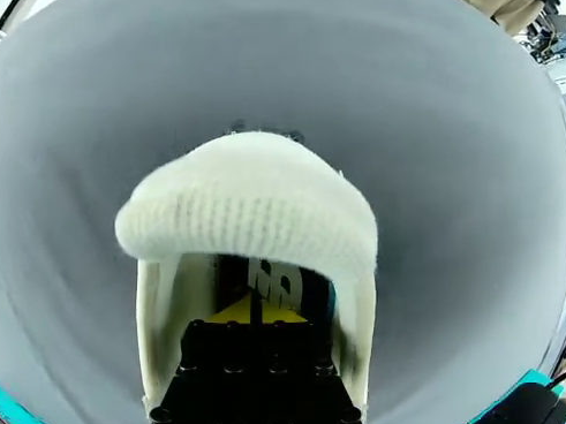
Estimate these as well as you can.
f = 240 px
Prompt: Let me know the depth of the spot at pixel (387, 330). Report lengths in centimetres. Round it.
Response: 16cm

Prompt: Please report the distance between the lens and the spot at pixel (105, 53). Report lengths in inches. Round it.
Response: 5in

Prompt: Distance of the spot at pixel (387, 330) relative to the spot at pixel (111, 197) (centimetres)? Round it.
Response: 22cm

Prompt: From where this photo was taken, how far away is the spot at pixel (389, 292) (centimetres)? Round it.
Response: 15cm

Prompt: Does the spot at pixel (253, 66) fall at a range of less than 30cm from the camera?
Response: Yes

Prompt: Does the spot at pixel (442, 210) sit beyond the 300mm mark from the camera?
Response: No

